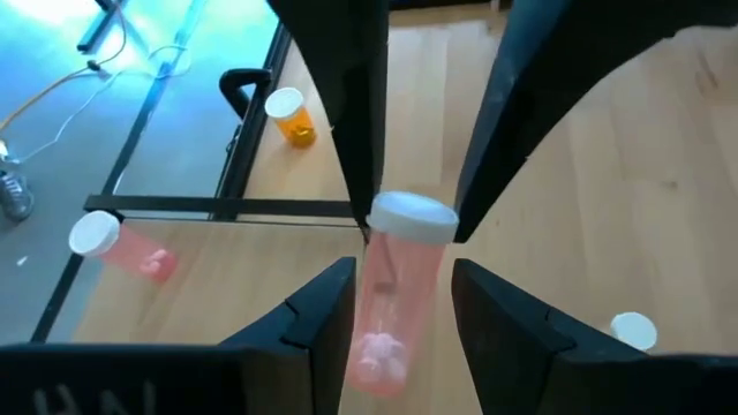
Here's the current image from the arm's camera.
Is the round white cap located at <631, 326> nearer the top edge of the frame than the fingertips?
no
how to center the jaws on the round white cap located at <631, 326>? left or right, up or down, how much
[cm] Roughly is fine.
right by 18, then down by 12
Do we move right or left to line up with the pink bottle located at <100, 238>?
left
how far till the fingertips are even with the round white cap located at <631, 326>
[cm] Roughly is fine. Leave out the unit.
13
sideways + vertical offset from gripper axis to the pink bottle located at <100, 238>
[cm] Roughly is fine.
left by 17, then down by 3
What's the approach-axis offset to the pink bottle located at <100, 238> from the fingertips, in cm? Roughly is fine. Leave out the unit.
10
